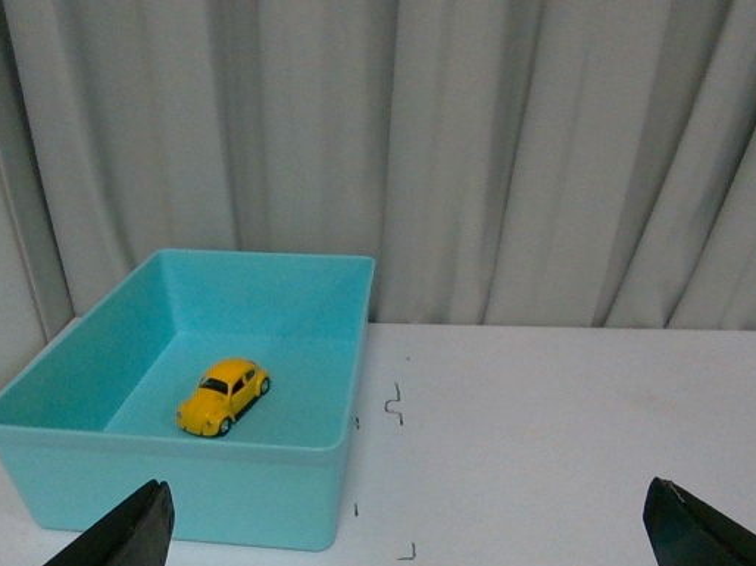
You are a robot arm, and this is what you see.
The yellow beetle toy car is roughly 4.7 cm across.
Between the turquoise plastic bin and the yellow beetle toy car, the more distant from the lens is the turquoise plastic bin.
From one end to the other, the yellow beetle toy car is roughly 8.2 cm.
